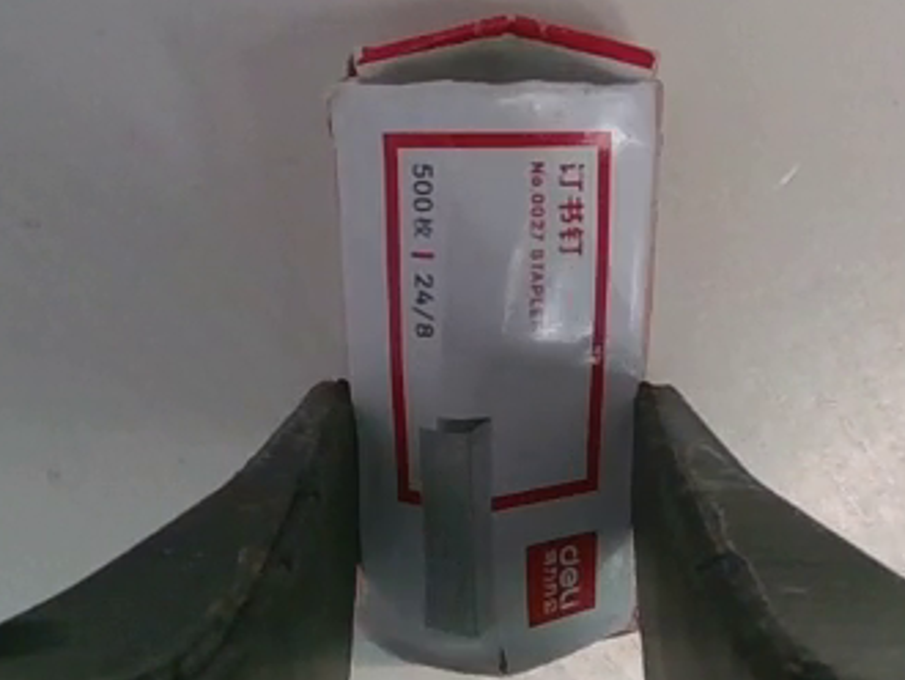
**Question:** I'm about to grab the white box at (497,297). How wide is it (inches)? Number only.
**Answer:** 1.3

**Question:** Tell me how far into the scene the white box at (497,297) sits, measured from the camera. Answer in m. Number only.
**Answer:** 0.129

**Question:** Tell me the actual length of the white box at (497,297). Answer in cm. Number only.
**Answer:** 7.5

